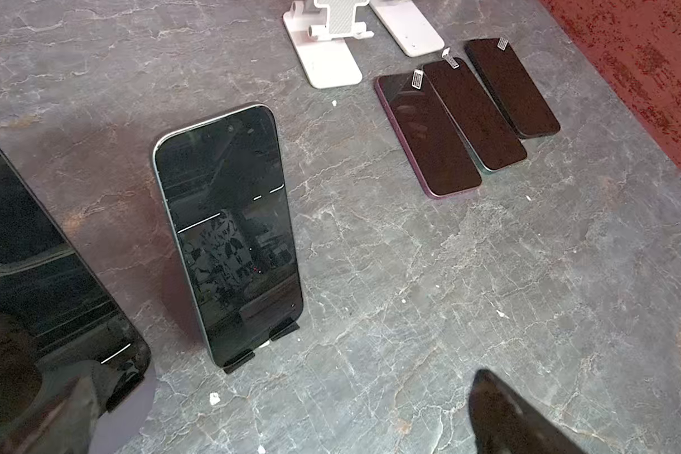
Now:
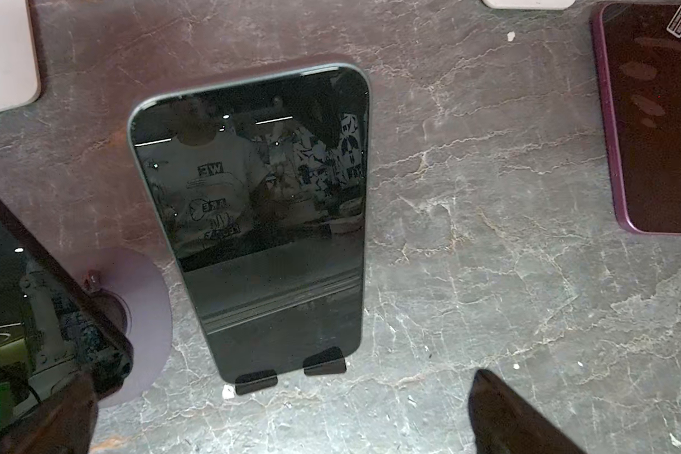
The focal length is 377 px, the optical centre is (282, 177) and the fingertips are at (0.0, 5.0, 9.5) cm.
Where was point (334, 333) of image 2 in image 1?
[286, 305]
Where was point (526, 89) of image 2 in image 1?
[353, 131]
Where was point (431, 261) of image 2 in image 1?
[332, 250]
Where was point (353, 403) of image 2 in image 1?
[310, 367]
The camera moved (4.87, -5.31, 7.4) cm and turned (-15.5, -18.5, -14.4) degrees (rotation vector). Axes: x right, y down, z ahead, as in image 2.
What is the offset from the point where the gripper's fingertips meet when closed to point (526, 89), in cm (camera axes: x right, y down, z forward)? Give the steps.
Same point in image 1: (353, 131)
Lens distortion: small
Without the rotation = (353, 131) rotated by (15.5, 18.5, 14.4) degrees = (529, 49)
Disparity in y = 49 - 89 = -40 px
Pixels from centre = 49 - 177 = -128 px
Depth = (focal length * move down - pixels from centre * move ahead) / disparity = (377 * (-5.31) - (-128) * 7.4) / (-40) = (-2001.87 - (-947.2)) / (-40) = -1054.67 / (-40) = 26.4 cm
Right of the camera ~ 17.1 cm
Down from the camera ~ -5.8 cm
Offset = (right, down, depth) - fingertips = (17.1, -5.8, 26.4) - (0.0, 5.0, 9.5) = (17.1, -10.8, 16.9) cm
If I closed now, would that point be between the fingertips? no
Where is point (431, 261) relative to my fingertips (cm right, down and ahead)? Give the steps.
Same point in image 1: (332, 250)
Lens distortion: small
Without the rotation = (332, 250) rotated by (15.5, 18.5, 14.4) degrees = (454, 176)
Disparity in y = 176 - 261 = -85 px
Pixels from centre = 176 - 177 = -1 px
Depth = (focal length * move down - pixels from centre * move ahead) / disparity = (377 * (-5.31) - (-1) * 7.4) / (-85) = (-2001.87 - (-7.4)) / (-85) = -1994.47 / (-85) = 23.5 cm
Right of the camera ~ 9.3 cm
Down from the camera ~ 4.9 cm
Offset = (right, down, depth) - fingertips = (9.3, 4.9, 23.5) - (0.0, 5.0, 9.5) = (9.3, -0.1, 14.0) cm
If I closed now, would that point be between the fingertips? no
